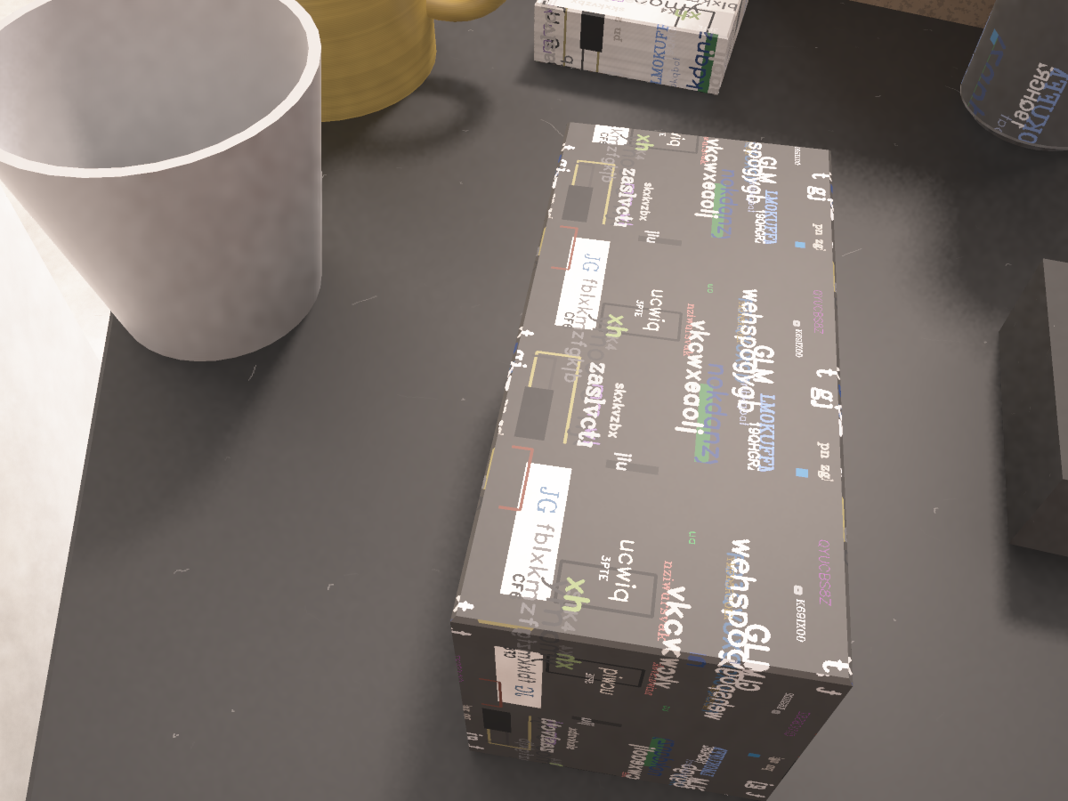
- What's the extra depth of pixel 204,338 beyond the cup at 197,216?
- ~4.1 cm
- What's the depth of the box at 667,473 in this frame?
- ~16.5 cm
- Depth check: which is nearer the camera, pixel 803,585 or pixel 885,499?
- pixel 803,585
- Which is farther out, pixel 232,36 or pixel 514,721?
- pixel 232,36
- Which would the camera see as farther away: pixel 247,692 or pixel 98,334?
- pixel 98,334
